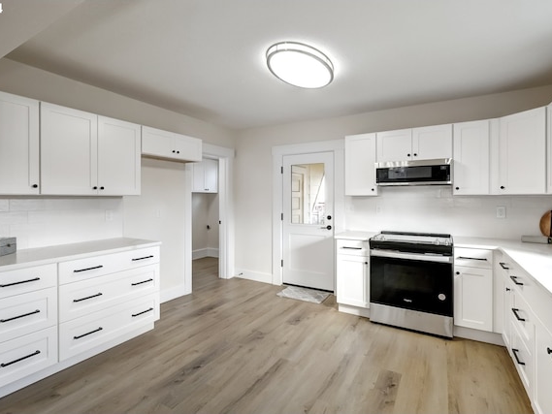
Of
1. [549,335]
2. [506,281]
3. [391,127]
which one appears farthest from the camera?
[391,127]

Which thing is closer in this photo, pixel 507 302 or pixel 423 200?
pixel 507 302

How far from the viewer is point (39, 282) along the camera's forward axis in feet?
6.82

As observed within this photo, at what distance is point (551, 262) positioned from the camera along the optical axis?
2087mm

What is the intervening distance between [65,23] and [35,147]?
964 mm

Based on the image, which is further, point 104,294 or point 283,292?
point 283,292

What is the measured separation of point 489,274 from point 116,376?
3270 millimetres

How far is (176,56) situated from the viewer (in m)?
2.39

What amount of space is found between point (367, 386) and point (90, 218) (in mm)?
2910

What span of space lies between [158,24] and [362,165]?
8.42ft

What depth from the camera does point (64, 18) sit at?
73.1 inches

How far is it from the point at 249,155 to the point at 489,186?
10.6 feet

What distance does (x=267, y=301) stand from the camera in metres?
3.89

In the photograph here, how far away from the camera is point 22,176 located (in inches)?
86.9

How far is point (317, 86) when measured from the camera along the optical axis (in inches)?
106

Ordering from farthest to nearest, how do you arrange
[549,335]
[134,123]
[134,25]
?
[134,123]
[134,25]
[549,335]

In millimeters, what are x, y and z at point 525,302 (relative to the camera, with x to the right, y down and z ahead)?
(1589, 606, 1925)

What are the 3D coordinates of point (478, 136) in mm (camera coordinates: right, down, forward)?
(2027, -710, 3009)

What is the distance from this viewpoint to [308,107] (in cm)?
370

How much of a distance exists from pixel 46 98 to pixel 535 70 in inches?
171

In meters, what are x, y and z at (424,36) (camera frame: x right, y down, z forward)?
(1.05, -1.21, 2.12)

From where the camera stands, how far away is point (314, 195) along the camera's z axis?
4351 millimetres

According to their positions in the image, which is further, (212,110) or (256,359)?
(212,110)
